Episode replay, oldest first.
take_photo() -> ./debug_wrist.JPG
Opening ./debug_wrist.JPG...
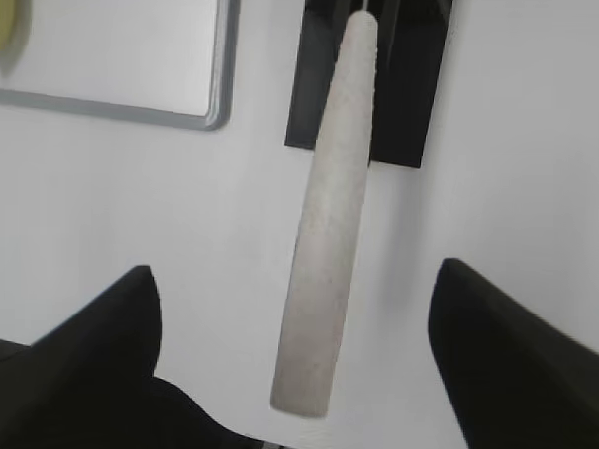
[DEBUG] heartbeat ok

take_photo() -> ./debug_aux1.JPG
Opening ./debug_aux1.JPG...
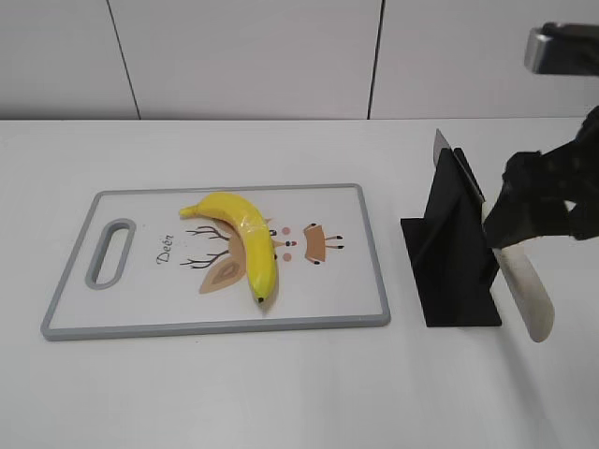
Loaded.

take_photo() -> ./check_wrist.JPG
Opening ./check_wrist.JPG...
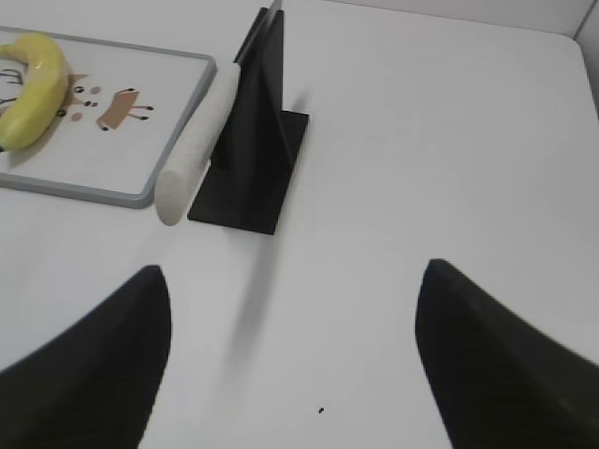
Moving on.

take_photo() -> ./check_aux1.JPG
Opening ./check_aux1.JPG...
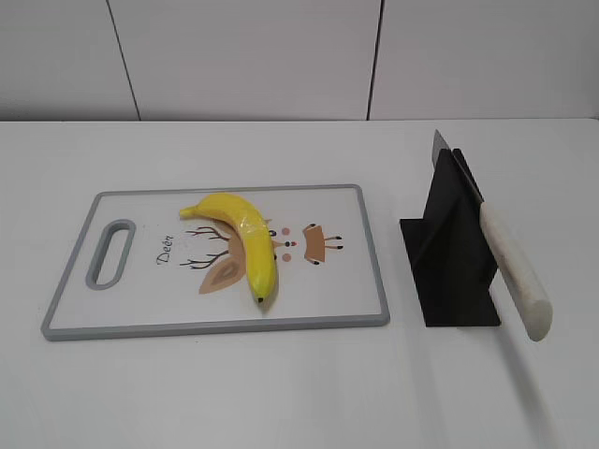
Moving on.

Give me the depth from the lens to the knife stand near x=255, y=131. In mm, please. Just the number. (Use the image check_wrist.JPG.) 405
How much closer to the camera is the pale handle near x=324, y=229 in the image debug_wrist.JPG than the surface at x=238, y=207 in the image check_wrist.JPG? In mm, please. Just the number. 268
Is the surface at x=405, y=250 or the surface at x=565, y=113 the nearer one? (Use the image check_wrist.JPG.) surface at x=405, y=250
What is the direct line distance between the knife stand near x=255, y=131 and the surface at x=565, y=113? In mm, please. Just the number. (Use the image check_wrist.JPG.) 353
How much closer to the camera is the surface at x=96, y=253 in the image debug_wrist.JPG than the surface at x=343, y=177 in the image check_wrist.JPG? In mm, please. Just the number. 149
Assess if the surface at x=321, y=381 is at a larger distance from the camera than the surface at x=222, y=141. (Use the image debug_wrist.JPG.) no
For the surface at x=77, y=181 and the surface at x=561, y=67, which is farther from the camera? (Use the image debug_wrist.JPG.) surface at x=77, y=181
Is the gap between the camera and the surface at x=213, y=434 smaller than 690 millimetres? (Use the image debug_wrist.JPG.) yes
